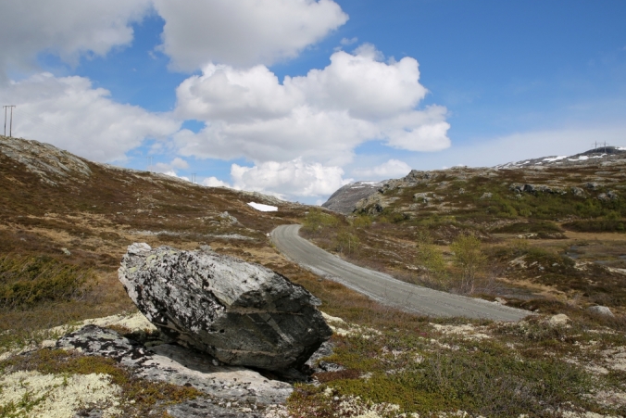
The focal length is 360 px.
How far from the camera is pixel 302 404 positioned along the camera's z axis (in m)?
8.74

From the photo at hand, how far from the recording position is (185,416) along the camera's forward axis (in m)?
7.59

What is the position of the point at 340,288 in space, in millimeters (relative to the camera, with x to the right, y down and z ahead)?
(2619, 7845, 34735)

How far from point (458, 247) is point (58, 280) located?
3709 cm

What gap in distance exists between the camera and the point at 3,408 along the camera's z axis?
6.76m

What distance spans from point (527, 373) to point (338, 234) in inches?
2032

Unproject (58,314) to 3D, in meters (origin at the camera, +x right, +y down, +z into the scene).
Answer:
(-11.28, 4.70, 15.13)

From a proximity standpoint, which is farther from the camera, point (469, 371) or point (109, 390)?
point (469, 371)

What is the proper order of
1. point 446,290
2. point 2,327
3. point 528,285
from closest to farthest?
point 2,327, point 446,290, point 528,285

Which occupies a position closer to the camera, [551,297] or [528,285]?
[551,297]

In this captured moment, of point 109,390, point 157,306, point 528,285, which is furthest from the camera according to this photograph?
point 528,285

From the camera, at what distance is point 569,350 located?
13475mm

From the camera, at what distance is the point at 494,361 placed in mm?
12214

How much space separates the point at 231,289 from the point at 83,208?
71.3 m

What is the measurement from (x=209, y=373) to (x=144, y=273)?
12.0ft

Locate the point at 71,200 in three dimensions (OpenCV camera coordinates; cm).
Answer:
(-4825, -156, 6918)

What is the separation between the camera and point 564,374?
35.3ft

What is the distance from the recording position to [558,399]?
947 centimetres

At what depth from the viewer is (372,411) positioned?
8406mm

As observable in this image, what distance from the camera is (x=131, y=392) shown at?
8.08 metres

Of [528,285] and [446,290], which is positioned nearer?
[446,290]

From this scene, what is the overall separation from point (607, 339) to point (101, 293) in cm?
2587

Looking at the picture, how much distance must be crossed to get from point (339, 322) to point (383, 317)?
199 inches
